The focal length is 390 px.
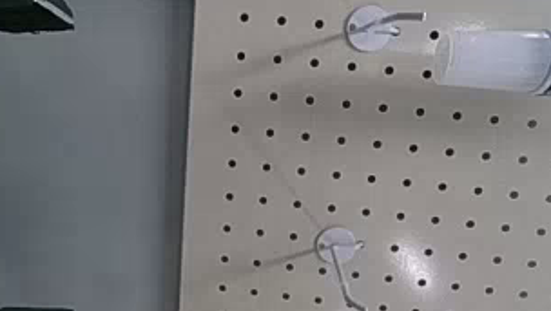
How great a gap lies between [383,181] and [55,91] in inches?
11.69

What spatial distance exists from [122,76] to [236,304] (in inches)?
8.97

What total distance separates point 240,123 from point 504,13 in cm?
21.3

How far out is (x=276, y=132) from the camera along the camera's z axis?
0.320 metres

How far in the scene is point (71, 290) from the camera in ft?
1.268

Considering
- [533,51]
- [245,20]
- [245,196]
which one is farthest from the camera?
[245,196]

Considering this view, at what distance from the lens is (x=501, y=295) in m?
0.338

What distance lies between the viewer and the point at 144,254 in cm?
37.6

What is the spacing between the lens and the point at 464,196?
0.324 metres

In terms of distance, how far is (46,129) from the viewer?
355mm

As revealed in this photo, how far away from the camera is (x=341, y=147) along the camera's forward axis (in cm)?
32.0

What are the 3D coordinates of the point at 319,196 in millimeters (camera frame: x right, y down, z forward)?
(37, 34, 328)

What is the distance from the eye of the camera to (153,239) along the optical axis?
0.372m

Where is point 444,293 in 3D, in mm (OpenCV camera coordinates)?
(147, 121, 339)

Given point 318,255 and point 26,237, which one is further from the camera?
point 26,237

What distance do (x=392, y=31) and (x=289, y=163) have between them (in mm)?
127

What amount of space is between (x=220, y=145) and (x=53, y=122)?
16.2 cm

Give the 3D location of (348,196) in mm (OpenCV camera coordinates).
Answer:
(60, 34, 327)

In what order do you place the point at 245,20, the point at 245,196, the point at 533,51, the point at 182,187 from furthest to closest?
the point at 182,187 > the point at 245,196 > the point at 245,20 > the point at 533,51

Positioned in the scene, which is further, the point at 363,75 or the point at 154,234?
the point at 154,234

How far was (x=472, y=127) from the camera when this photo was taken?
314 millimetres

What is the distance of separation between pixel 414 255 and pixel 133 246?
10.23 inches

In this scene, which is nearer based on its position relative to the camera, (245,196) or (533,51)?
(533,51)
